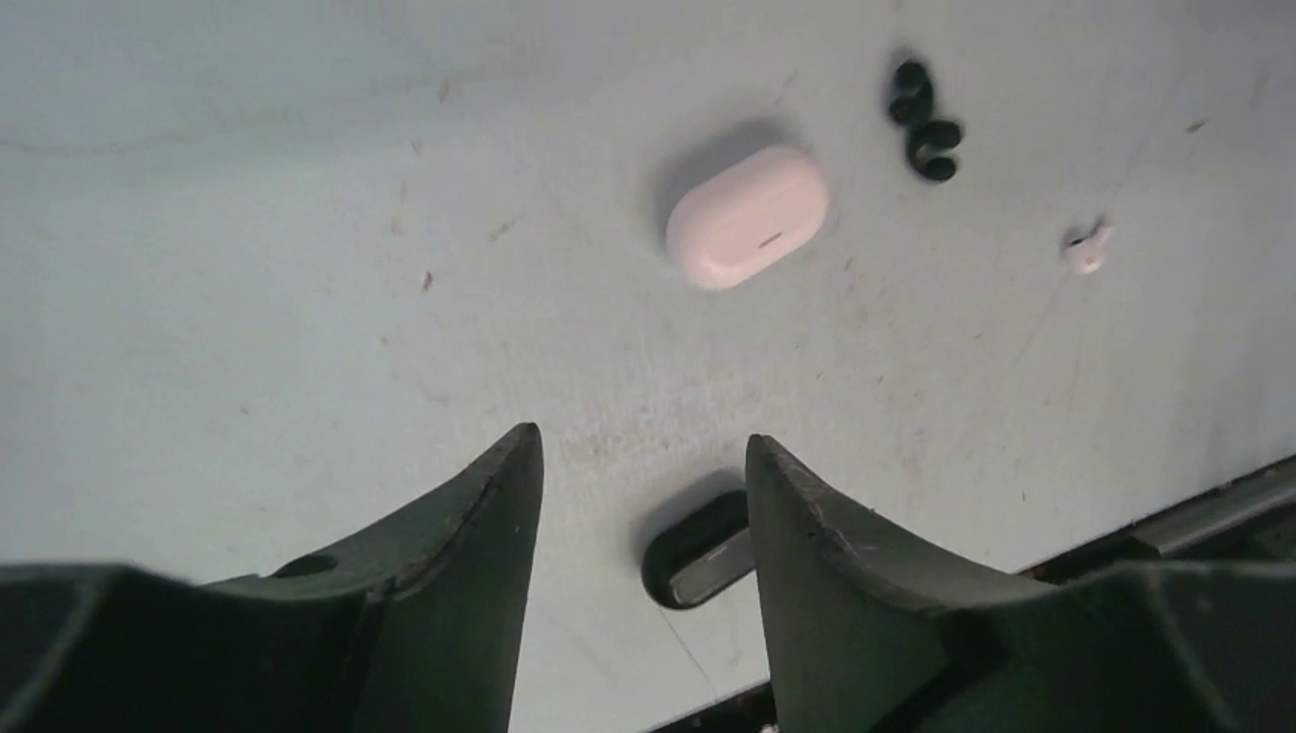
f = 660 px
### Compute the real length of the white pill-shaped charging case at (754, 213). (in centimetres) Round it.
Around 6 centimeters, longest side.

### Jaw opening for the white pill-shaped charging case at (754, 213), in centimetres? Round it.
Close to 4 centimeters.

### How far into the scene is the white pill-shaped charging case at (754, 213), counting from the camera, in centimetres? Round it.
Around 24 centimeters.

